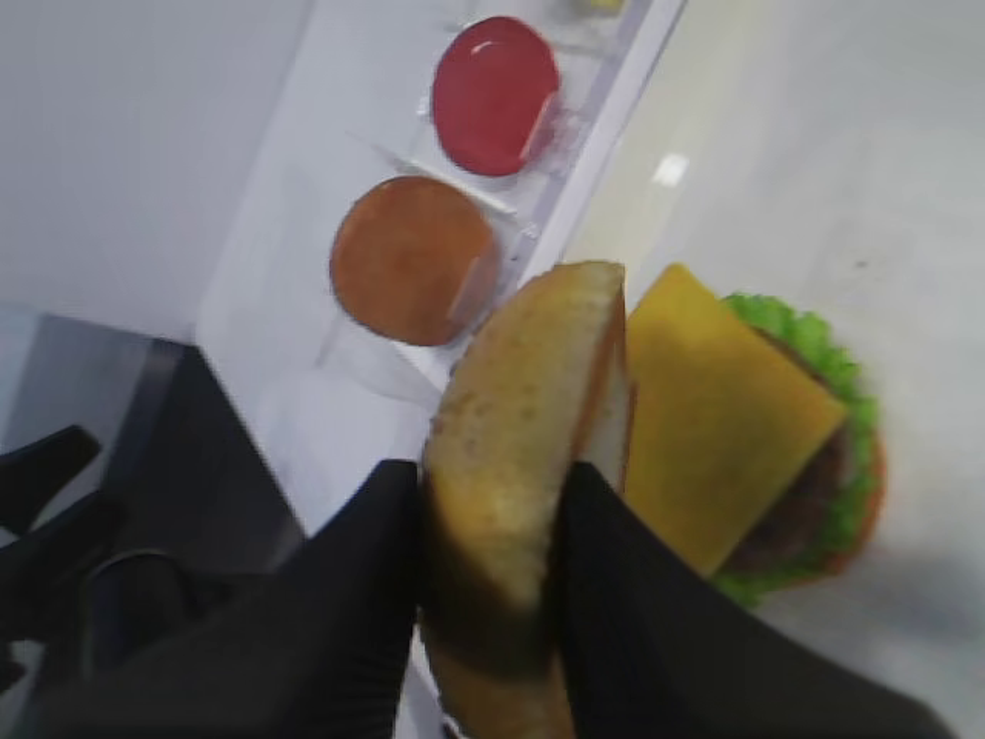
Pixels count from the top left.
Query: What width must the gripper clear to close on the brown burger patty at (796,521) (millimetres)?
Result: 16
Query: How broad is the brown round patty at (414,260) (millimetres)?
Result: 93
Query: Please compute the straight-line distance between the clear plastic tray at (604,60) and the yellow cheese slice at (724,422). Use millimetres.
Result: 247
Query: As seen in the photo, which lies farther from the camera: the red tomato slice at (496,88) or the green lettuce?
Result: red tomato slice
